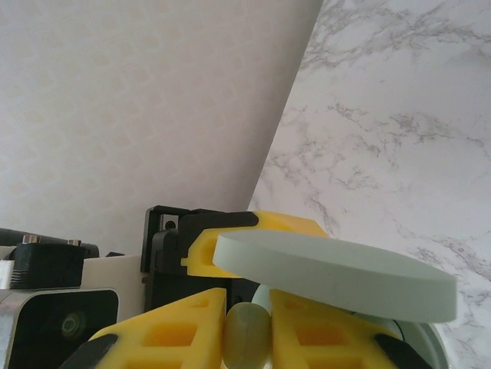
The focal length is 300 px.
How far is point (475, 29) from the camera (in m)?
0.36
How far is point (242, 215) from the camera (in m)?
0.12
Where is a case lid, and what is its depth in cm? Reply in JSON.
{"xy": [337, 273], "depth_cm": 5.7}
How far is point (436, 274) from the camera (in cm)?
6.1
